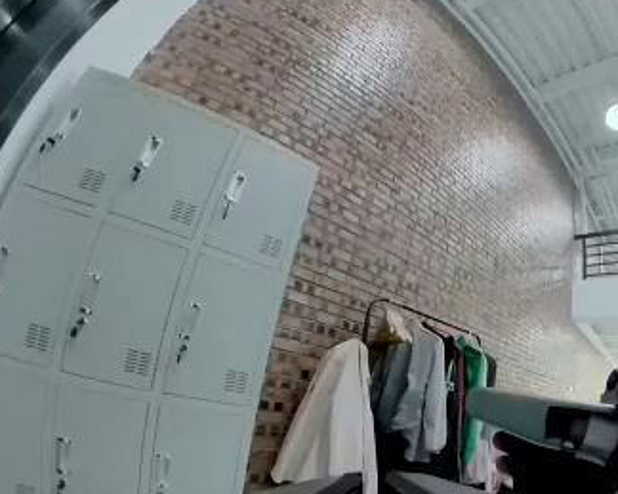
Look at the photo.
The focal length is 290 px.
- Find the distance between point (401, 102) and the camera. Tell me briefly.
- About 213 centimeters from the camera.
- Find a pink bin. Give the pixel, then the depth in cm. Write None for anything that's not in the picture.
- None
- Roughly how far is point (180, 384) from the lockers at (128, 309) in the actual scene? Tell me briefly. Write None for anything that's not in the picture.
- roughly 25 centimeters
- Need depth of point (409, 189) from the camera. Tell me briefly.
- Close to 195 centimeters.
